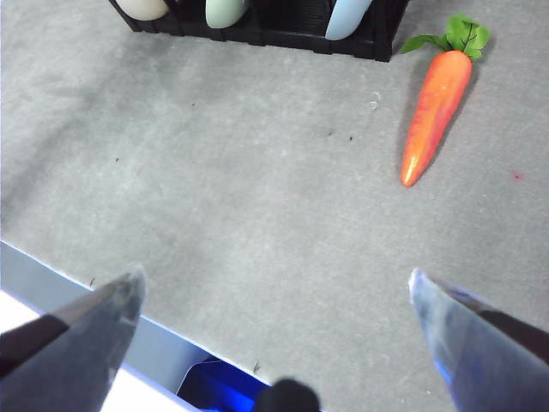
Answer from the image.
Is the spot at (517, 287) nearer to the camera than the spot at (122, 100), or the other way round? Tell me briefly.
Pretty sure it's the spot at (517, 287).

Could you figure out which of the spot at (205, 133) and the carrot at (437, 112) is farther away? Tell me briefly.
The spot at (205, 133) is deeper.

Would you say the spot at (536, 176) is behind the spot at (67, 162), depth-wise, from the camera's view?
no

